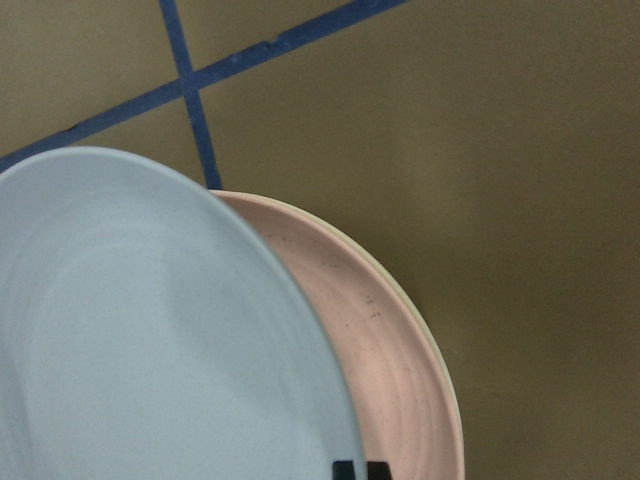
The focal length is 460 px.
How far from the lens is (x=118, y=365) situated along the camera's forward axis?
0.19 m

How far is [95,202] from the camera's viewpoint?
178 millimetres

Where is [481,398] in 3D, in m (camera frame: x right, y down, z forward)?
(0.074, 0.074, 0.213)

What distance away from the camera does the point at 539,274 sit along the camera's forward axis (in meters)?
0.20

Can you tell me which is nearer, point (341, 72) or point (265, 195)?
point (341, 72)

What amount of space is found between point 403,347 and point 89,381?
0.447ft

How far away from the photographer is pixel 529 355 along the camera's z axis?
0.20 metres

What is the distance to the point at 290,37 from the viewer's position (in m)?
0.23

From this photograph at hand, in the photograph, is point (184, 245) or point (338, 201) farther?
point (338, 201)

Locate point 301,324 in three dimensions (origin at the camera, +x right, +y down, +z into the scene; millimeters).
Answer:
(-7, 30, 163)

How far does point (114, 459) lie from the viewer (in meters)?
0.20

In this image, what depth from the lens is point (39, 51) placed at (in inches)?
11.45

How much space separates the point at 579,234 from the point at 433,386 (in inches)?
3.43

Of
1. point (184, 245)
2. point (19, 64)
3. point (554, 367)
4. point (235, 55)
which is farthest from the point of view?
point (19, 64)

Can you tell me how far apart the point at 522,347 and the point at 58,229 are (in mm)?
203

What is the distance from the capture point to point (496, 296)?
0.674ft

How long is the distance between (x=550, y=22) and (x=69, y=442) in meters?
0.27

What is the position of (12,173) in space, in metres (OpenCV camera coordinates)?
(-0.120, -0.025, 0.179)

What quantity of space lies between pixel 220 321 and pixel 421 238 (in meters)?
0.10

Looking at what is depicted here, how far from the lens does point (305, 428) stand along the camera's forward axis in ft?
0.55

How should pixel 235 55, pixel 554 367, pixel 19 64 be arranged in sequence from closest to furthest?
pixel 554 367
pixel 235 55
pixel 19 64

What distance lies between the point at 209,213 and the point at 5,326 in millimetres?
123

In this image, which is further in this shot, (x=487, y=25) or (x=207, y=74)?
(x=207, y=74)
